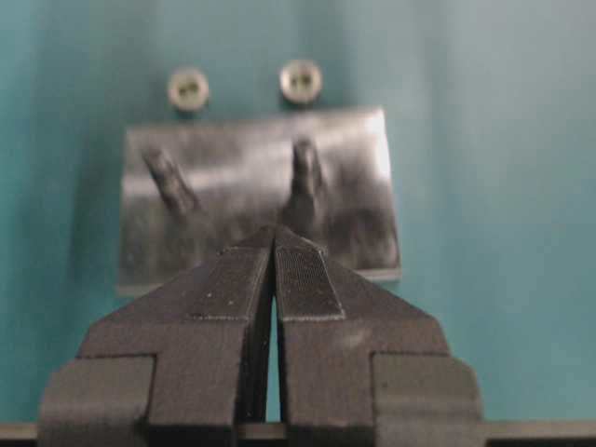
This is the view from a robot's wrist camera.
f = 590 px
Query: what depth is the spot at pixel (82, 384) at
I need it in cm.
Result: 7.4 cm
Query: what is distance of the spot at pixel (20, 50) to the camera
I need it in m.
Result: 0.404 m
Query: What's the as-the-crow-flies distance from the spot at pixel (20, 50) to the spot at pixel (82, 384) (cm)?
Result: 39.0 cm
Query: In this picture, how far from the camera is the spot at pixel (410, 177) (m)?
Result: 0.344 m
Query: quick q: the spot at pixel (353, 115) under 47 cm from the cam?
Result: yes
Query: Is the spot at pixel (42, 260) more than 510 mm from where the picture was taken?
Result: no
